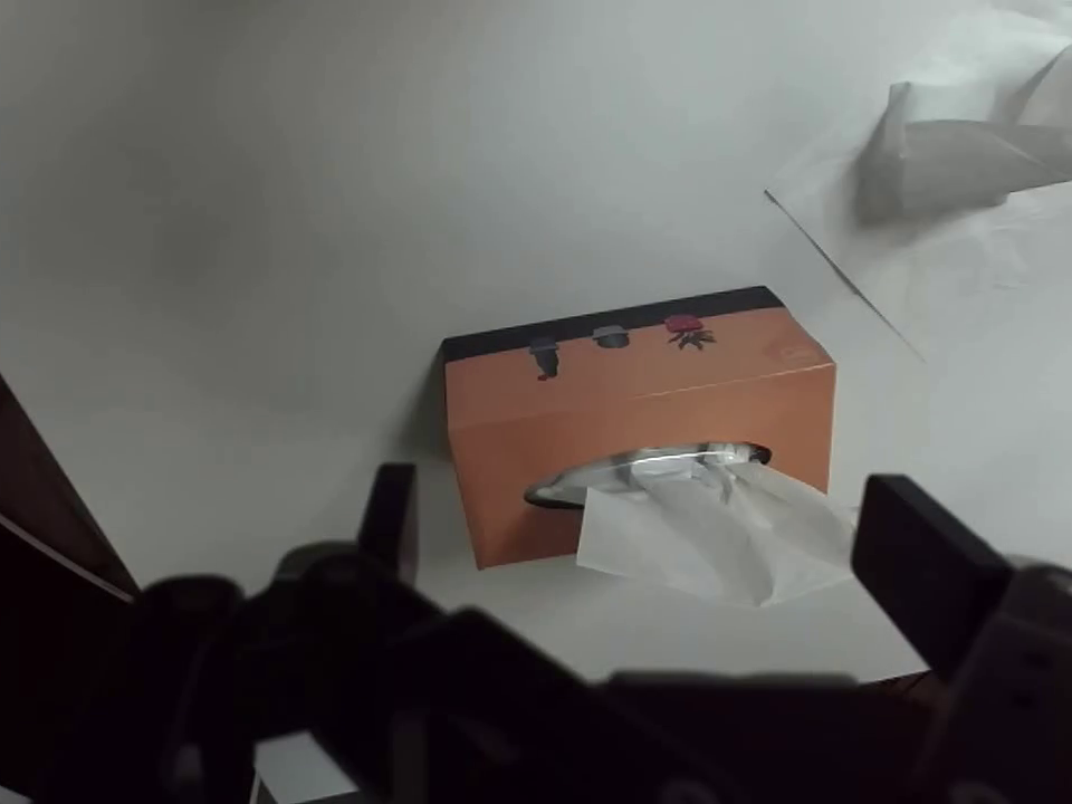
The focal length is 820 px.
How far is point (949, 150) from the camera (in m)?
0.471
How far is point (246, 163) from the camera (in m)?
0.518
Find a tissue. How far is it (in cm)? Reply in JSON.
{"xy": [724, 532], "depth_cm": 45.0}
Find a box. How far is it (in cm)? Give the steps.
Position in the image: (699, 370)
Edge pixels: (452, 455), (833, 391)
Apparent size = √((833 − 452)² + (455 − 391)²) = 386 px
True size ≈ 23.2 cm
Distance = focal length × true size ÷ apparent size = 820 × 23.2 ÷ 386 = 49.3 cm
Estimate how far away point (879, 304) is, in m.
0.603
